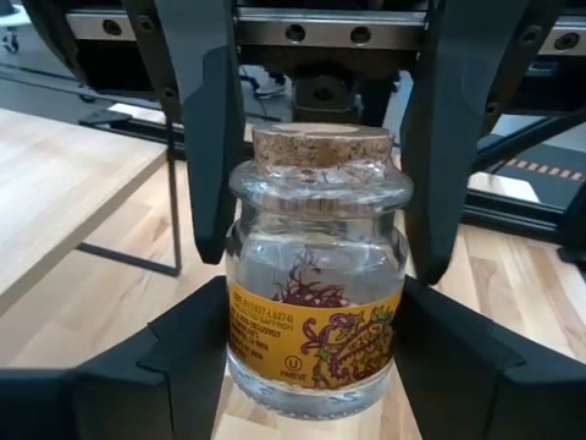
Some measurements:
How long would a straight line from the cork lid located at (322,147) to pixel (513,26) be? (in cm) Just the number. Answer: 5.9
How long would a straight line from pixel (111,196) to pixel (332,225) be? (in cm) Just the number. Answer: 22.2
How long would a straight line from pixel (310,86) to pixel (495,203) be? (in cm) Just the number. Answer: 53.8
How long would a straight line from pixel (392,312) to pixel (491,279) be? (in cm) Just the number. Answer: 44.5
